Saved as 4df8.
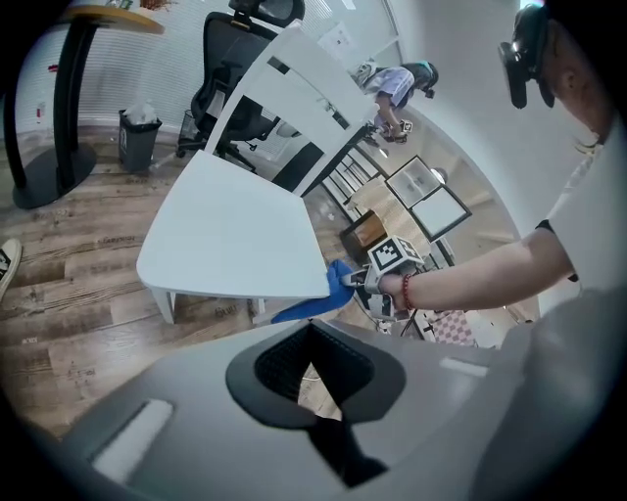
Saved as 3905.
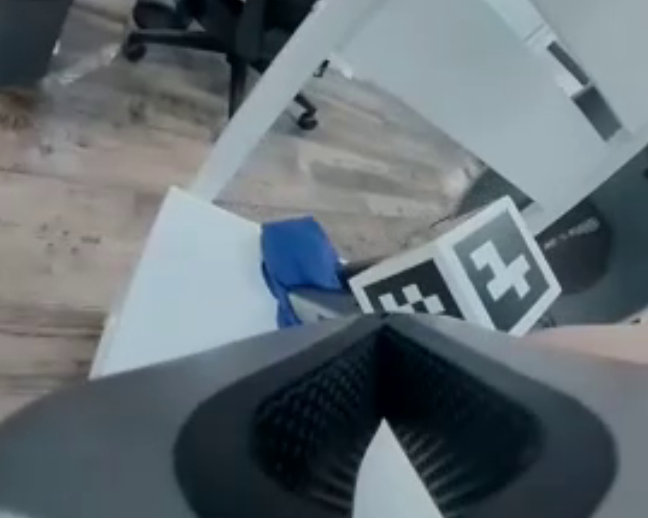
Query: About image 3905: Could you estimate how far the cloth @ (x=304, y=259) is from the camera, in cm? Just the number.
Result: 31.4
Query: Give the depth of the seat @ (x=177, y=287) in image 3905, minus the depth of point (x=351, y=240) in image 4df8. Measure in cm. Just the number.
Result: -160.0
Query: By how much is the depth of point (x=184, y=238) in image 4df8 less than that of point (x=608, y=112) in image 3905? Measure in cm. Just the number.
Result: 9.5
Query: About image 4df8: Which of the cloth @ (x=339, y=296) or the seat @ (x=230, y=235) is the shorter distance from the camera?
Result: seat
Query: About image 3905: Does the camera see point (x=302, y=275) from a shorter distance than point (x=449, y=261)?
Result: No
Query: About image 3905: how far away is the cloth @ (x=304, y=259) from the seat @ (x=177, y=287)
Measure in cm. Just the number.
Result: 10.4
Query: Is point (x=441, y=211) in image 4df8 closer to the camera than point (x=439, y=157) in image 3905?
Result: Yes
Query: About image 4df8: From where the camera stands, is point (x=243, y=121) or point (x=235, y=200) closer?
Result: point (x=235, y=200)
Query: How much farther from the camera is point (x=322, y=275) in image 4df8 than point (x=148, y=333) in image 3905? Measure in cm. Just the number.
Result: 12.1
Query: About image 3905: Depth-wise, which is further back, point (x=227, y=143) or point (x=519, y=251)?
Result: point (x=227, y=143)
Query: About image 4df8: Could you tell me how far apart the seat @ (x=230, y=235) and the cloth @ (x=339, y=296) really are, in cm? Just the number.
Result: 29.2
